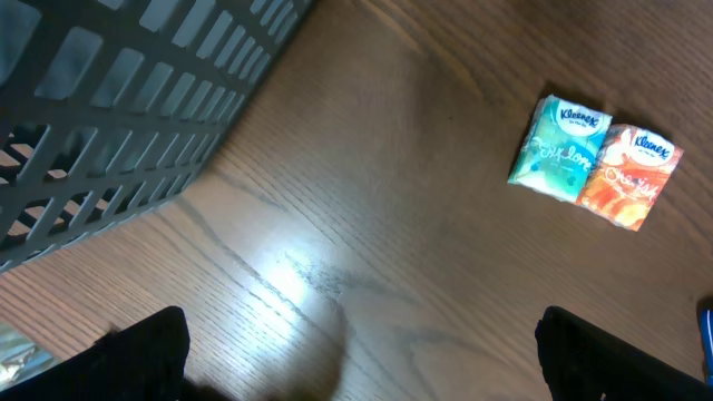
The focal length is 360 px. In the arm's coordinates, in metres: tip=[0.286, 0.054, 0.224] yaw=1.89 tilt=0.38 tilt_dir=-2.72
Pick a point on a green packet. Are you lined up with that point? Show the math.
Green packet: pixel (555, 163)
Going straight down, the gripper lands at: (367, 218)
Offset right in the image ≈ 0.148 m
Offset up in the image ≈ 0.051 m
Image right, in the arm's axes = (cos(yaw), sin(yaw)) = (cos(1.89), sin(1.89)) = (-0.314, 0.949)
Image up, in the arm's axes = (-sin(yaw), cos(yaw)) = (-0.949, -0.314)
Move = offset right × image right + offset up × image up = 0.148 × (-0.314, 0.949) + 0.051 × (-0.949, -0.314) = (-0.095, 0.124) m
Target = tip + move = (0.286, 0.054) + (-0.095, 0.124) = (0.191, 0.178) m
Length of the move = √((-0.095)² + 0.124²) = 0.156 m
Lined up (within 0.02 m)? 0.156 ≥ 0.02, so no
